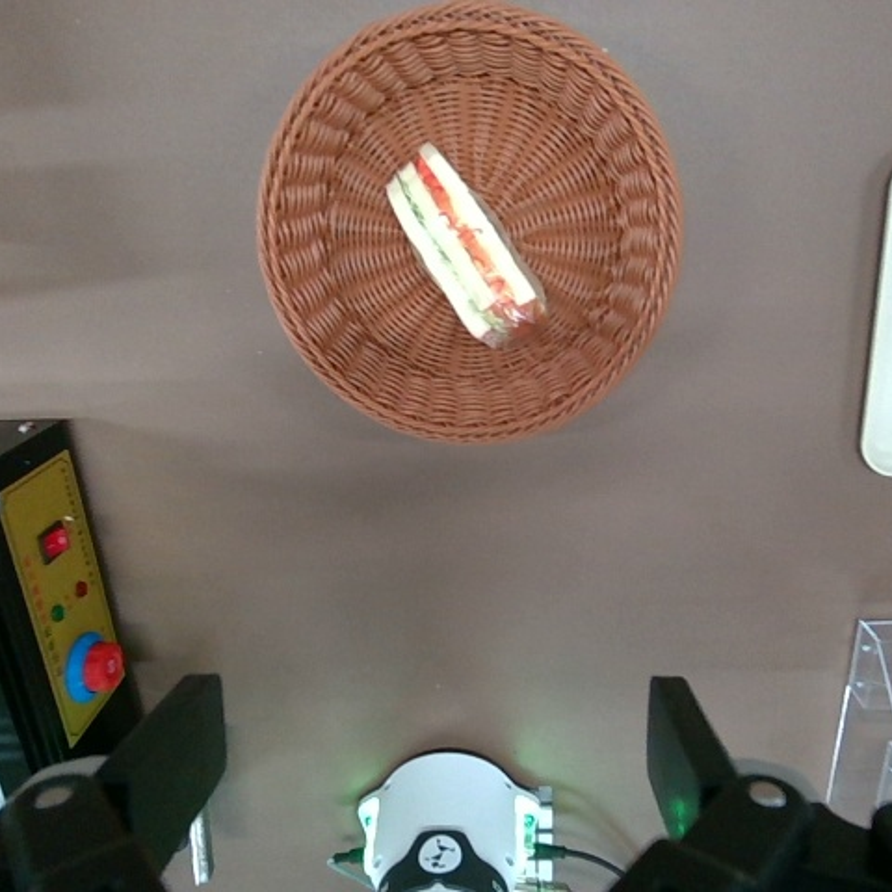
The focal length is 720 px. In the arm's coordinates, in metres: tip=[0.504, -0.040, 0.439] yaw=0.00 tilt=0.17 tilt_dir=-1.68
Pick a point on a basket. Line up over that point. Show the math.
Basket: pixel (324, 279)
Where the gripper would land: (487, 338)
Offset right in the picture ≈ -0.121 m
Offset up in the picture ≈ 0.049 m
Picture right, in the arm's axes = (cos(yaw), sin(yaw)) = (cos(0.00), sin(0.00)) = (1.000, 0.000)
Picture up, in the arm's axes = (-sin(yaw), cos(yaw)) = (0.000, 1.000)
Move = offset right × picture right + offset up × picture up = -0.121 × (1.000, 0.000) + 0.049 × (0.000, 1.000) = (-0.121, 0.049) m
Target = tip + move = (0.504, -0.040) + (-0.121, 0.049) = (0.383, 0.009) m
Distance to move = √((-0.121)² + 0.049²) = 0.131 m
Lined up before moving (within 0.02 m)? 0.131 ≥ 0.02, so no
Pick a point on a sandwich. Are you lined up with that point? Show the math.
Sandwich: pixel (463, 244)
Where the gripper would land: (487, 338)
Offset right in the picture ≈ -0.012 m
Offset up in the picture ≈ 0.078 m
Picture right, in the arm's axes = (cos(yaw), sin(yaw)) = (cos(0.00), sin(0.00)) = (1.000, 0.000)
Picture up, in the arm's axes = (-sin(yaw), cos(yaw)) = (0.000, 1.000)
Move = offset right × picture right + offset up × picture up = -0.012 × (1.000, 0.000) + 0.078 × (0.000, 1.000) = (-0.012, 0.078) m
Target = tip + move = (0.504, -0.040) + (-0.012, 0.078) = (0.492, 0.038) m
Distance to move = √((-0.012)² + 0.078²) = 0.079 m
Lined up (within 0.02 m)? 0.079 ≥ 0.02, so no
